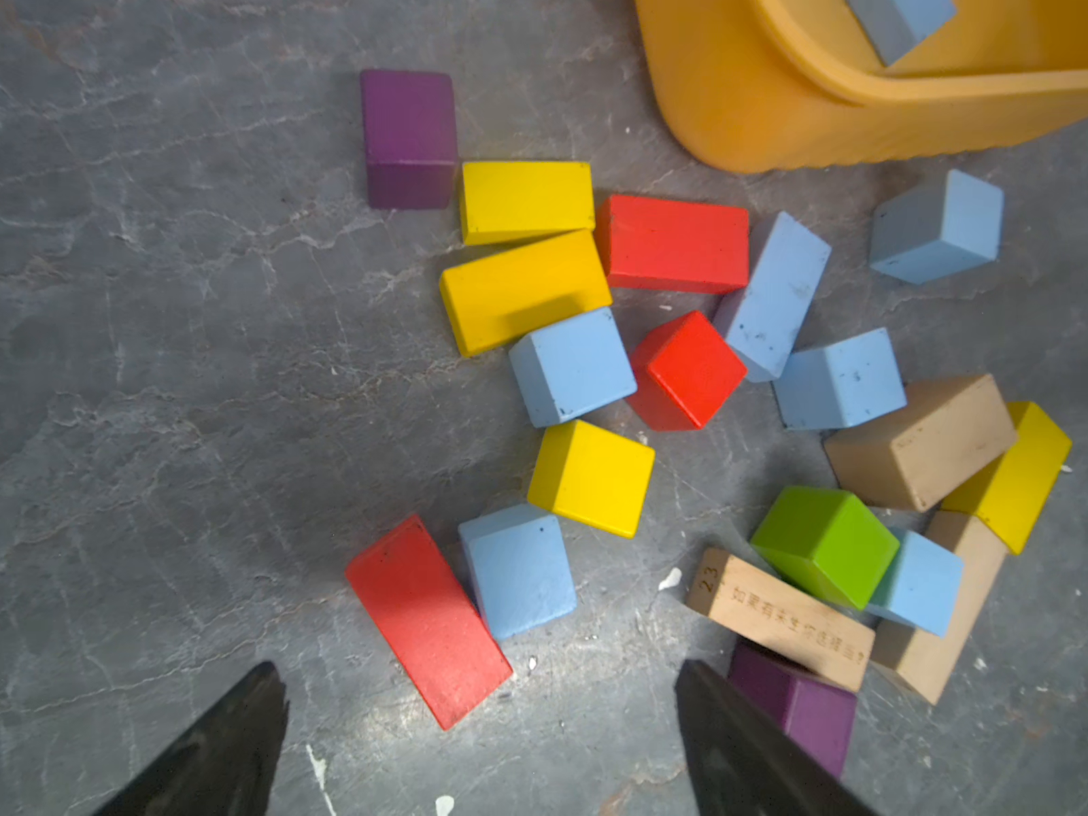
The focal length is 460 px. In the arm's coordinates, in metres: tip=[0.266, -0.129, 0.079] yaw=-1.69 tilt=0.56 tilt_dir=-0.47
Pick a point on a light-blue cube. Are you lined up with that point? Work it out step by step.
Light-blue cube: at (521, 576)
Going straight down, the gripper lands at: (442, 582)
Gap right in the picture ≈ 0.023 m
Gap up in the picture ≈ 0.004 m
Picture right, in the arm's axes = (cos(yaw), sin(yaw)) = (cos(-1.69), sin(-1.69)) = (-0.119, -0.993)
Picture up, in the arm's axes = (-sin(yaw), cos(yaw)) = (0.993, -0.119)
Move = gap right × picture right + gap up × picture up = 0.023 × (-0.119, -0.993) + 0.004 × (0.993, -0.119) = (0.001, -0.023) m
Goal = tip + move = (0.266, -0.129) + (0.001, -0.023) = (0.267, -0.152) m
Length of the move = √(0.001² + (-0.023)²) = 0.023 m
Lined up (within 0.02 m)? 0.023 ≥ 0.02, so no
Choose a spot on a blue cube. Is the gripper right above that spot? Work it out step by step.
Blue cube: at (838, 386)
Going straight down, the gripper lands at: (442, 582)
Gap right in the picture ≈ 0.147 m
Gap up in the picture ≈ 0.063 m
Picture right, in the arm's axes = (cos(yaw), sin(yaw)) = (cos(-1.69), sin(-1.69)) = (-0.119, -0.993)
Picture up, in the arm's axes = (-sin(yaw), cos(yaw)) = (0.993, -0.119)
Move = gap right × picture right + gap up × picture up = 0.147 × (-0.119, -0.993) + 0.063 × (0.993, -0.119) = (0.045, -0.153) m
Goal = tip + move = (0.266, -0.129) + (0.045, -0.153) = (0.311, -0.282) m
Length of the move = √(0.045² + (-0.153)²) = 0.159 m
Lined up (within 0.02 m)? 0.159 ≥ 0.02, so no
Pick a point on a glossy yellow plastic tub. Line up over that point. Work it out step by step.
Glossy yellow plastic tub: at (775, 86)
Going straight down, the gripper lands at: (442, 582)
Gap right in the picture ≈ 0.100 m
Gap up in the picture ≈ 0.148 m
Picture right, in the arm's axes = (cos(yaw), sin(yaw)) = (cos(-1.69), sin(-1.69)) = (-0.119, -0.993)
Picture up, in the arm's axes = (-sin(yaw), cos(yaw)) = (0.993, -0.119)
Move = gap right × picture right + gap up × picture up = 0.100 × (-0.119, -0.993) + 0.148 × (0.993, -0.119) = (0.135, -0.117) m
Goal = tip + move = (0.266, -0.129) + (0.135, -0.117) = (0.401, -0.246) m
Length of the move = √(0.135² + (-0.117)²) = 0.179 m
Lined up before the move (within 0.02 m)? 0.179 ≥ 0.02, so no
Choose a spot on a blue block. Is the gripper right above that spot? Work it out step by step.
Blue block: at (938, 225)
Going straight down, the gripper lands at: (442, 582)
Gap right in the picture ≈ 0.201 m
Gap up in the picture ≈ 0.126 m
Picture right, in the arm's axes = (cos(yaw), sin(yaw)) = (cos(-1.69), sin(-1.69)) = (-0.119, -0.993)
Picture up, in the arm's axes = (-sin(yaw), cos(yaw)) = (0.993, -0.119)
Move = gap right × picture right + gap up × picture up = 0.201 × (-0.119, -0.993) + 0.126 × (0.993, -0.119) = (0.101, -0.215) m
Goal = tip + move = (0.266, -0.129) + (0.101, -0.215) = (0.367, -0.344) m
Length of the move = √(0.101² + (-0.215)²) = 0.238 m
Lined up (within 0.02 m)? 0.238 ≥ 0.02, so no
